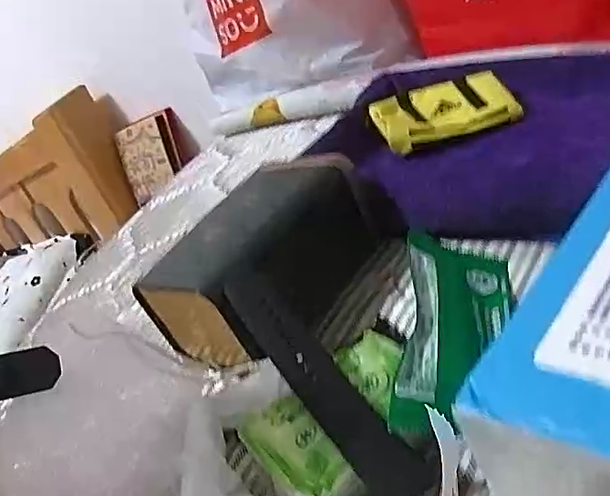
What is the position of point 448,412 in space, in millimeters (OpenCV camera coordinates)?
(49, 57, 184)

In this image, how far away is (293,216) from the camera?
0.291m

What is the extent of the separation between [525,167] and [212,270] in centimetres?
20.2

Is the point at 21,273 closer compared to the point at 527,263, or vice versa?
the point at 527,263

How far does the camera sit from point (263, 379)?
261 mm

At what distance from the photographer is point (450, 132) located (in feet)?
1.307

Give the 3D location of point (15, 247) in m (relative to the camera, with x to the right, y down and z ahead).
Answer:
(-0.916, -0.056, 1.614)

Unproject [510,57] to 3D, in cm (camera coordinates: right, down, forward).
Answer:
(15.9, -16.7, 43.3)

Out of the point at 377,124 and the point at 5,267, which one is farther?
the point at 5,267

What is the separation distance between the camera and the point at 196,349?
311 millimetres

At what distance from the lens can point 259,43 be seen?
590mm

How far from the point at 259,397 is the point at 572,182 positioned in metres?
0.180

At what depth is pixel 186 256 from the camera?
295 mm

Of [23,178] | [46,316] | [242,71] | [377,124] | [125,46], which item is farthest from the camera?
[23,178]

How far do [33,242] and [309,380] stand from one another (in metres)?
1.530

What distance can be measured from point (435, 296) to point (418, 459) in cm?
8.0

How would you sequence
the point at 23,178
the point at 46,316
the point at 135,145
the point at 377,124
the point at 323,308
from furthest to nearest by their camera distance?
the point at 23,178
the point at 135,145
the point at 46,316
the point at 377,124
the point at 323,308

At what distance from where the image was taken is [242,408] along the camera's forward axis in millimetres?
251

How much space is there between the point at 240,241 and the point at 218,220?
4.0cm

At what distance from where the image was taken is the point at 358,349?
23.5 cm

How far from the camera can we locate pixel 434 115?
423mm

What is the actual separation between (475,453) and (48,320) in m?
0.483
